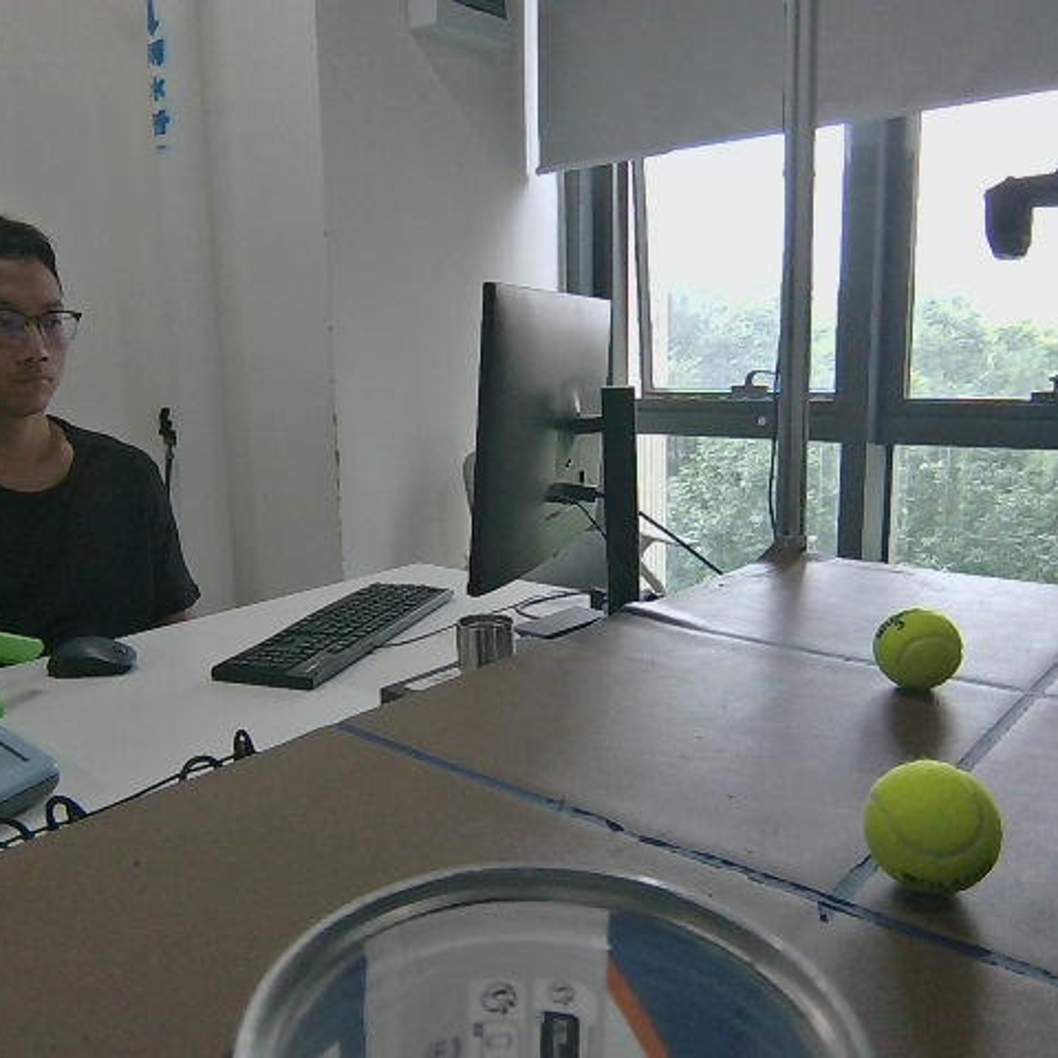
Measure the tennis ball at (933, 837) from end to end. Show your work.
Physical span ≈ 6.6 cm
Edge pixels: (933, 761), (933, 893)
Apparent span = 893 - 761 = 132 px
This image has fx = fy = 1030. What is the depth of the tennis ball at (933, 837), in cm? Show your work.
Distance from the camera = focal length · physical span / apparent span = 1030 · 6.6 / 132 = 51.5 cm
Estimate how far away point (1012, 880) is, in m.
0.549
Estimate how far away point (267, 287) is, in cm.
252.3
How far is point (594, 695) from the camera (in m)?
0.854
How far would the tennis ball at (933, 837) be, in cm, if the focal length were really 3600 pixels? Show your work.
Distance from the camera = focal length · physical span / apparent span = 3600 · 6.6 / 132 = 180.0 cm
